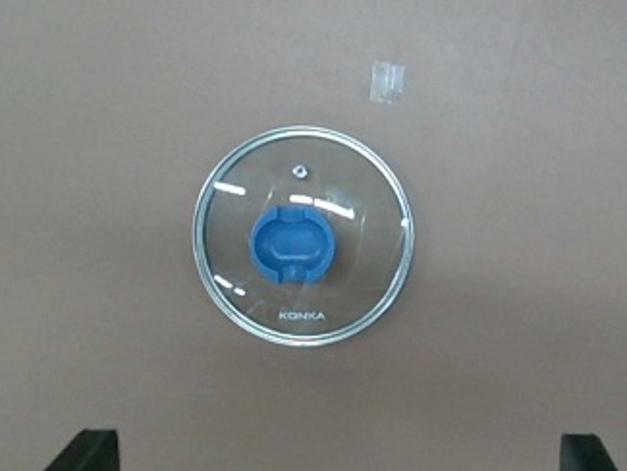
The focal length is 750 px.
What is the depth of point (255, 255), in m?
0.538
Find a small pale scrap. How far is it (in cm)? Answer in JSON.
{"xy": [386, 74], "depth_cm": 57.9}
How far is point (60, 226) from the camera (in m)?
0.592
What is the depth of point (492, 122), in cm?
57.8
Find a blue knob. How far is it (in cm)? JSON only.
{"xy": [292, 238], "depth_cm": 53.8}
